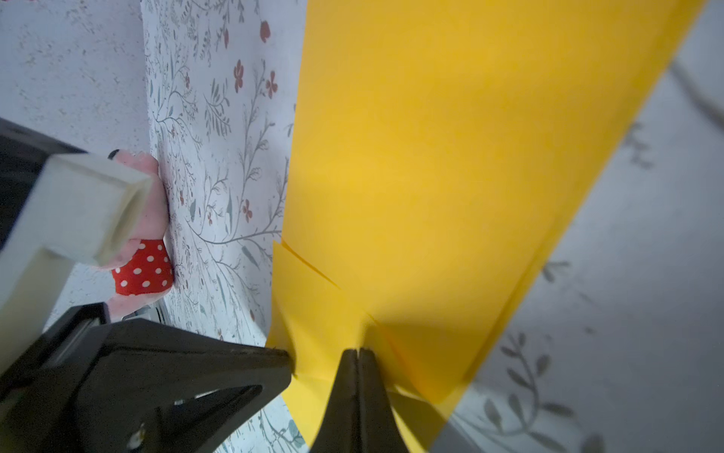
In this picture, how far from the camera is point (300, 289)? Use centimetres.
Maybe 12.7 centimetres.
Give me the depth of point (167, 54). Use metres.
0.291 metres.
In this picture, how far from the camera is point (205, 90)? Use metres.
Approximately 0.206 metres.
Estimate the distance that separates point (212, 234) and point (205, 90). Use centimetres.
Around 11.3 centimetres, point to point.
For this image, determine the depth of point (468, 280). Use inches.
Somewhere near 2.7 inches.
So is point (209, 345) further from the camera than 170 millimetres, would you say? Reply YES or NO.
NO
